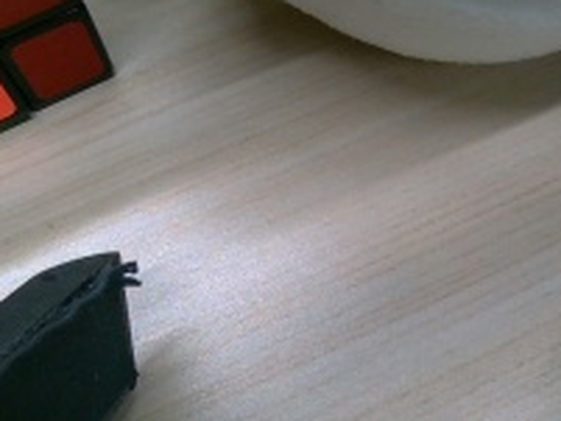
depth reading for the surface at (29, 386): 66 millimetres
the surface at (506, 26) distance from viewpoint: 88 millimetres
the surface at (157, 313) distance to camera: 108 millimetres
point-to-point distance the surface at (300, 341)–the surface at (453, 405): 28 millimetres
